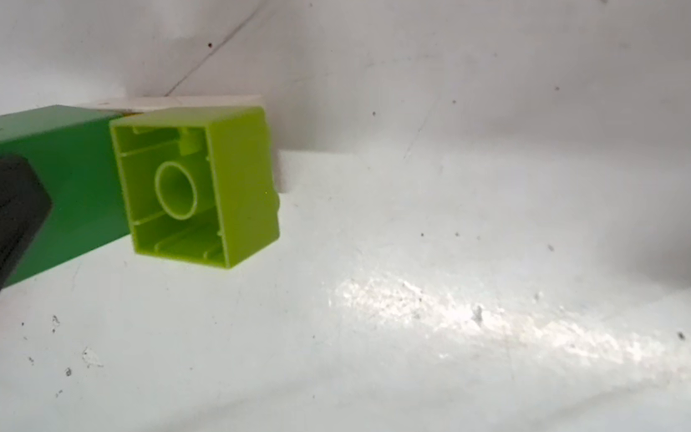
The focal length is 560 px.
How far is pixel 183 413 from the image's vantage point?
225 millimetres

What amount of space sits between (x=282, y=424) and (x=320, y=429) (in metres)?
0.016

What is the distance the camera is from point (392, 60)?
0.445ft

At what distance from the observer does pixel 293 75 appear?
0.151 meters

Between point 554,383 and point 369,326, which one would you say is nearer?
point 554,383

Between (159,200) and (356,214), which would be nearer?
(159,200)

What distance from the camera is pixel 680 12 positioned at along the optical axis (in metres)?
0.103

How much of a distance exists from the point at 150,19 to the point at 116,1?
1.5cm

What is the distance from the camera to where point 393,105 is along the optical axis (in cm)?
13.9

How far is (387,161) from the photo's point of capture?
145 millimetres

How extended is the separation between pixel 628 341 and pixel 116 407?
8.28 inches

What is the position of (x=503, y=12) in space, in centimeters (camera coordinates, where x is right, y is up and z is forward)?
(3.5, 4.1, 11.9)

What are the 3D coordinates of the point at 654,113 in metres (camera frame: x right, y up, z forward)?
(0.063, 0.020, 0.110)

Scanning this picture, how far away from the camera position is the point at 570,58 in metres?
0.115

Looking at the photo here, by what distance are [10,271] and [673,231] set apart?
5.52 inches

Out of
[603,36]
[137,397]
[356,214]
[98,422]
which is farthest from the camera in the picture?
[98,422]

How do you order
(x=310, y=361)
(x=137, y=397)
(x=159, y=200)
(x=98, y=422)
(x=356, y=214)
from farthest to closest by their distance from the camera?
(x=98, y=422)
(x=137, y=397)
(x=310, y=361)
(x=356, y=214)
(x=159, y=200)

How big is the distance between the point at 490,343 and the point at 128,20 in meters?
0.141

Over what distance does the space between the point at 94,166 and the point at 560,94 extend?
111mm

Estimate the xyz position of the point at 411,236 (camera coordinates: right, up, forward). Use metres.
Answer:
(0.018, -0.005, 0.148)

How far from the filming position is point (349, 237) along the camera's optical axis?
0.159 meters

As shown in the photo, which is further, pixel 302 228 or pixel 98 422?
pixel 98 422

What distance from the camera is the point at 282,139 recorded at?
160 millimetres
